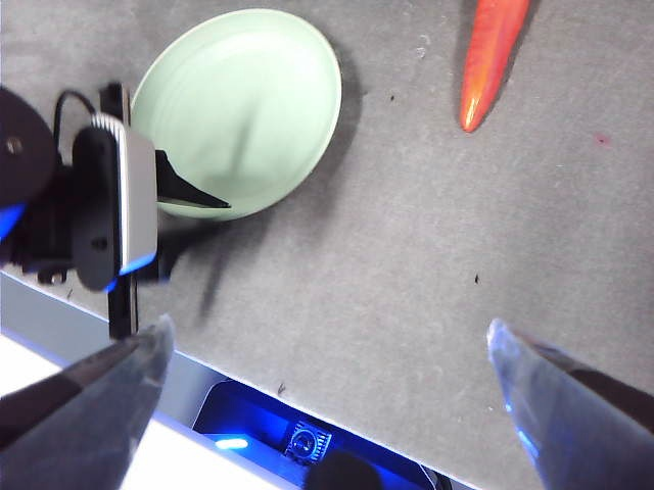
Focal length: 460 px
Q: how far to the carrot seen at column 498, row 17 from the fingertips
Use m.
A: 0.306 m
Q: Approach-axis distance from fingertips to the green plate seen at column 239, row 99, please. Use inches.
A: 12.7 in
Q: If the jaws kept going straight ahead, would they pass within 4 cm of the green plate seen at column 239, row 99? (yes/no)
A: no
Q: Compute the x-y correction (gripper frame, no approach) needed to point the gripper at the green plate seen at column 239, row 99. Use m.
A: 0.086 m to the left / 0.043 m up
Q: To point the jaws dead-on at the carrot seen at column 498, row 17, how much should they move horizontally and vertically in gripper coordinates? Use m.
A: 0.120 m to the right / 0.104 m up
